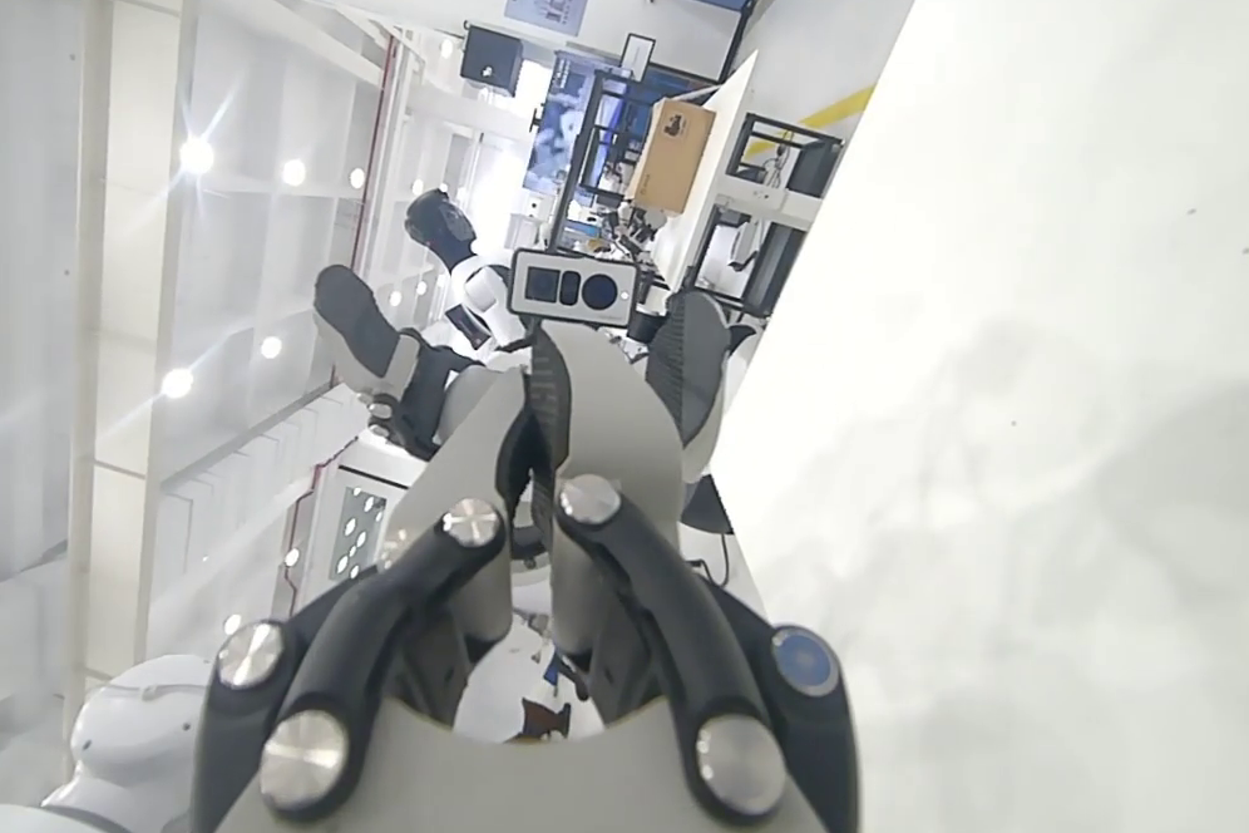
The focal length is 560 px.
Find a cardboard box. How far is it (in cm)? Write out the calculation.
Location: (681, 129)
Edge pixels: (654, 208), (687, 101)
Apparent size = sqrt((687 - 654)**2 + (208 - 101)**2) = 112 px
True size ~ 33.0 cm
Depth = focal length * true size / apparent size = 560 * 33.0 / 112 = 165.0 cm
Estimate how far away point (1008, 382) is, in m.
0.246
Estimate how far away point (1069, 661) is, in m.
0.188
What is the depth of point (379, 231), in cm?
514.7
